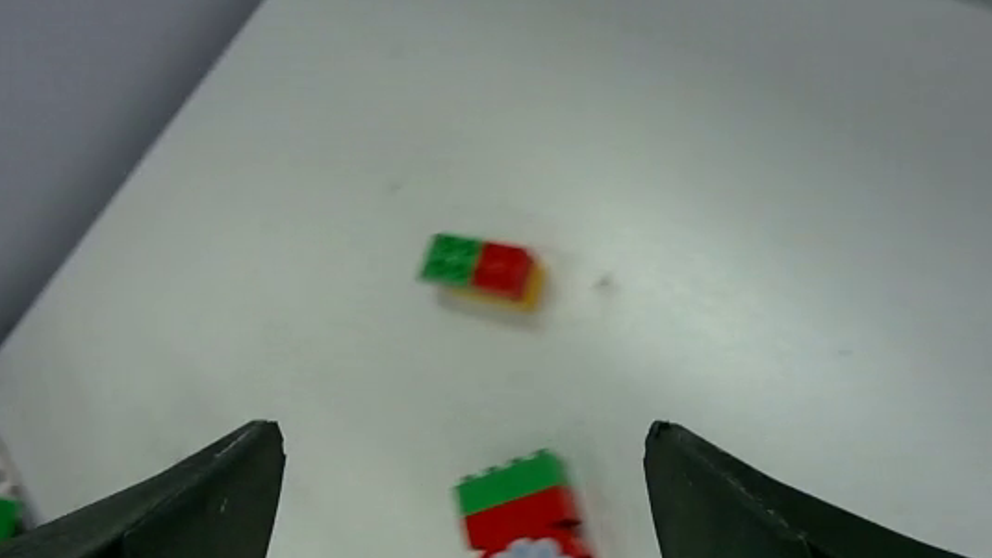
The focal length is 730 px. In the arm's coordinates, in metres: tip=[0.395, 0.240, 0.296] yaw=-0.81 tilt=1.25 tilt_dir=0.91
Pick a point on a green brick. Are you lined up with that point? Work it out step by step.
Green brick: pixel (538, 471)
Spot straight below the gripper: (685, 545)
Offset right in the image ≈ -0.073 m
Offset up in the image ≈ 0.041 m
Image right, in the arm's axes = (cos(yaw), sin(yaw)) = (cos(-0.81), sin(-0.81)) = (0.689, -0.724)
Image up, in the arm's axes = (-sin(yaw), cos(yaw)) = (0.724, 0.689)
Move = offset right × image right + offset up × image up = -0.073 × (0.689, -0.724) + 0.041 × (0.724, 0.689) = (-0.021, 0.081) m
New position = tip + move = (0.395, 0.240) + (-0.021, 0.081) = (0.374, 0.321) m
Length of the move = √((-0.021)² + 0.081²) = 0.084 m
Lined up (within 0.02 m)? 0.084 ≥ 0.02, so no
